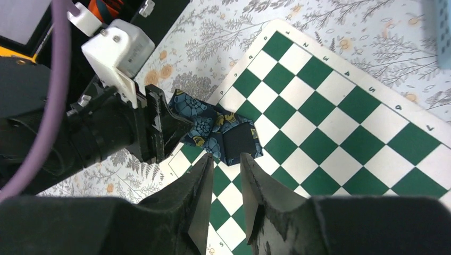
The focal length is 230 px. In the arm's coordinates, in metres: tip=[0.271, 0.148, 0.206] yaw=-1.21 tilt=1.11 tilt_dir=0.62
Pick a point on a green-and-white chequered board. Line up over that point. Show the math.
Green-and-white chequered board: pixel (352, 142)
Spot straight below the gripper: (293, 163)
Gap right in the image ≈ 0.076 m
Gap up in the image ≈ 0.026 m
Image right, in the arm's axes = (cos(yaw), sin(yaw)) = (cos(-1.21), sin(-1.21)) = (0.353, -0.936)
Image up, in the arm's axes = (-sin(yaw), cos(yaw)) = (0.936, 0.353)
Move = gap right × image right + gap up × image up = 0.076 × (0.353, -0.936) + 0.026 × (0.936, 0.353) = (0.051, -0.062) m
Goal = tip + move = (0.271, 0.148) + (0.051, -0.062) = (0.322, 0.086) m
Distance to move = √(0.051² + (-0.062)²) = 0.080 m
Lined up already (within 0.02 m)? 0.080 ≥ 0.02, so no
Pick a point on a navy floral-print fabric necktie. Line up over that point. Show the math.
Navy floral-print fabric necktie: pixel (216, 121)
Spot straight below the gripper: (293, 163)
Gap right in the image ≈ -0.114 m
Gap up in the image ≈ 0.067 m
Image right, in the arm's axes = (cos(yaw), sin(yaw)) = (cos(-1.21), sin(-1.21)) = (0.353, -0.936)
Image up, in the arm's axes = (-sin(yaw), cos(yaw)) = (0.936, 0.353)
Move = gap right × image right + gap up × image up = -0.114 × (0.353, -0.936) + 0.067 × (0.936, 0.353) = (0.022, 0.130) m
Goal = tip + move = (0.271, 0.148) + (0.022, 0.130) = (0.293, 0.278) m
Distance to move = √(0.022² + 0.130²) = 0.132 m
Lined up already (within 0.02 m)? 0.132 ≥ 0.02, so no
